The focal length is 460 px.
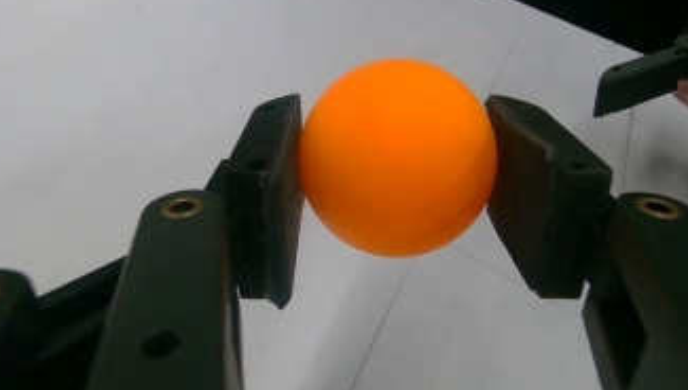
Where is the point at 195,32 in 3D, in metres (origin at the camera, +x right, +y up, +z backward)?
(-0.089, 0.098, -0.275)

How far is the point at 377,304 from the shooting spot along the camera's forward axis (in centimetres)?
19.7

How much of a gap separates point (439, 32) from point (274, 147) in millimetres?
272

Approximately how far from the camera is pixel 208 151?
22.7 centimetres

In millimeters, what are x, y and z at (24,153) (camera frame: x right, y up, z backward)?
(-142, 19, -208)

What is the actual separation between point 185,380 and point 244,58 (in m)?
0.246

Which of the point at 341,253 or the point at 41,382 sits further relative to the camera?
the point at 341,253

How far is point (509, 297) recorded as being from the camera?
21.0 cm

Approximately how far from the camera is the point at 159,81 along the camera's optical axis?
0.247 metres

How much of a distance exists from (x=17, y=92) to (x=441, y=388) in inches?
9.38

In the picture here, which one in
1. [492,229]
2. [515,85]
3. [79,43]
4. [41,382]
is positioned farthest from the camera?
[515,85]

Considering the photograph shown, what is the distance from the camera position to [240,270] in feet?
0.279

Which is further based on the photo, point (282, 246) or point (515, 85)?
point (515, 85)

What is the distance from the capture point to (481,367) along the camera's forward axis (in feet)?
0.619

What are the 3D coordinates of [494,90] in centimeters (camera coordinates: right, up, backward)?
(9.9, 6.9, -29.6)

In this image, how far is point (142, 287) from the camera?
0.200 ft

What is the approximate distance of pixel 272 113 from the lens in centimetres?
10.1

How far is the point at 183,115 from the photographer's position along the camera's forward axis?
0.777 feet

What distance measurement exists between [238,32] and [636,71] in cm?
22.0

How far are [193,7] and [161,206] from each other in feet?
0.829

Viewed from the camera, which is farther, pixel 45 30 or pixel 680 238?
pixel 45 30

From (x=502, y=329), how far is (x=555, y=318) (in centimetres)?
2.8

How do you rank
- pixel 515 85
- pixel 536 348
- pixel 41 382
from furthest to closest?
pixel 515 85 > pixel 536 348 > pixel 41 382
